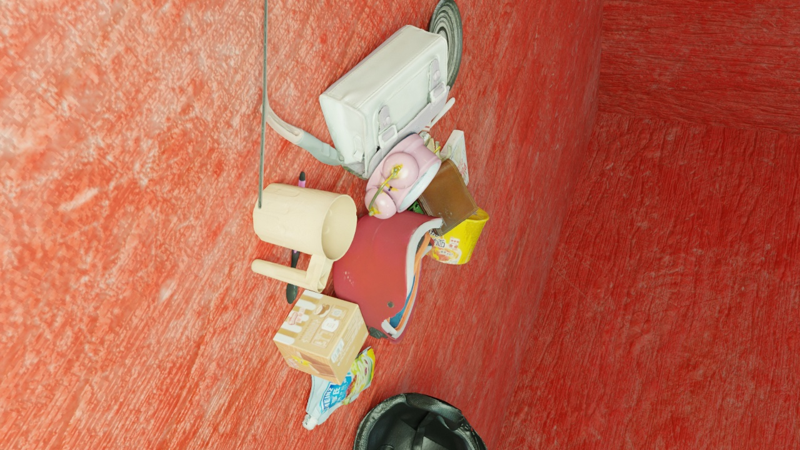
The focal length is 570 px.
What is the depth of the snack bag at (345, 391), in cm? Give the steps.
Endpoints: (370, 346), (304, 428)
Physical size ≈ 18.0 cm
Size in pixels = √((370 - 304)² + (428 - 346)²) = 105 px
Distance from the camera = focal length · physical size / size in pixels = 570 · 18.0 / 105 = 97.7 cm
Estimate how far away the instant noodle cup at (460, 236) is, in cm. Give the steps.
Endpoints: (479, 207), (452, 264)
Physical size ≈ 13.4 cm
Size in pixels = √((479 - 452)² + (264 - 207)²) = 63 px
Distance from the camera = focal length · physical size / size in pixels = 570 · 13.4 / 63 = 121.2 cm
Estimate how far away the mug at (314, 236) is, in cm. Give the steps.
Endpoints: (303, 187), (304, 288)
Physical size ≈ 12.7 cm
Size in pixels = √((304 - 303)² + (288 - 187)²) = 101 px
Distance from the camera = focal length · physical size / size in pixels = 570 · 12.7 / 101 = 71.7 cm
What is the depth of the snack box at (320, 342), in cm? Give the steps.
Endpoints: (342, 300), (301, 371)
Physical size ≈ 11.9 cm
Size in pixels = √((342 - 301)² + (371 - 300)²) = 82 px
Distance from the camera = focal length · physical size / size in pixels = 570 · 11.9 / 82 = 82.7 cm
